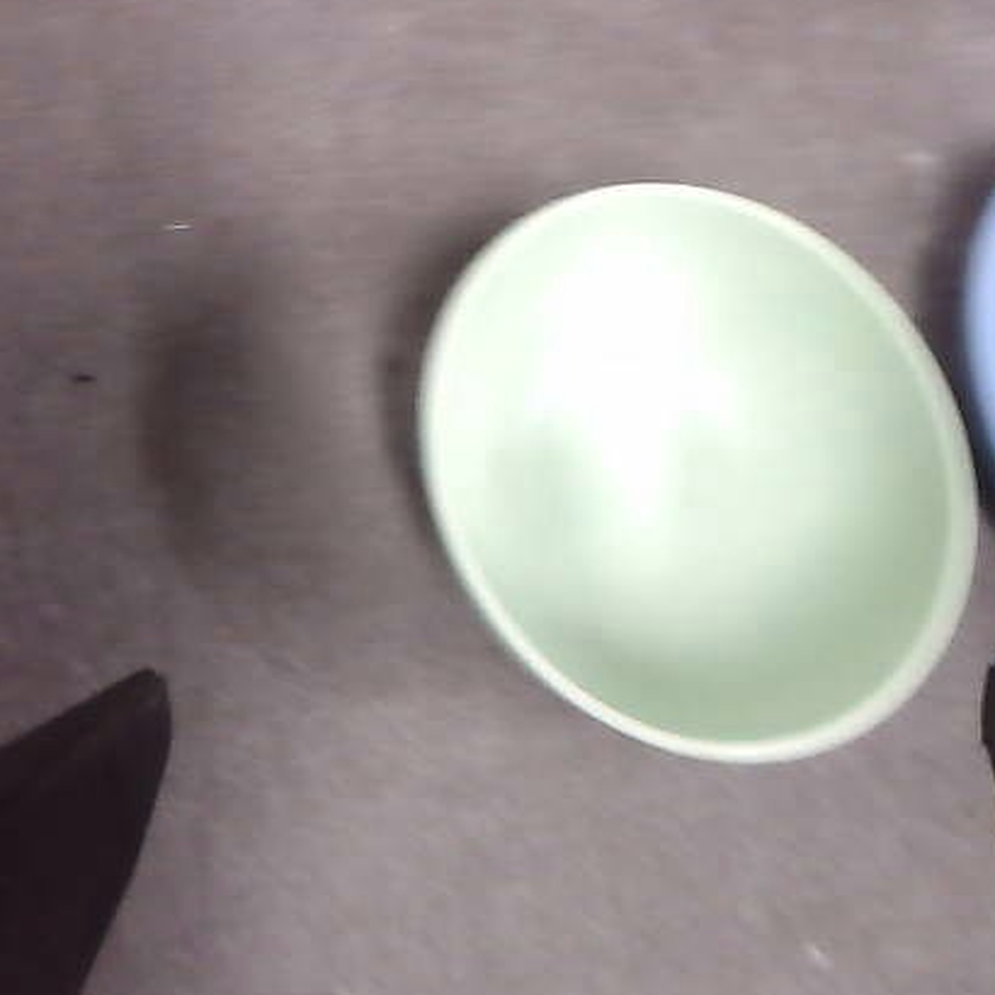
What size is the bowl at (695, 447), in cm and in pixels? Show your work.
True span ≈ 14.1 cm
Edge pixels: (481, 254), (913, 686)
Span in pixels = √((913 − 481)² + (686 − 254)²) = 611 px
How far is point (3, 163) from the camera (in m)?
0.28
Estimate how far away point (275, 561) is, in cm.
26.8
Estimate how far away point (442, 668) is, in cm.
27.4
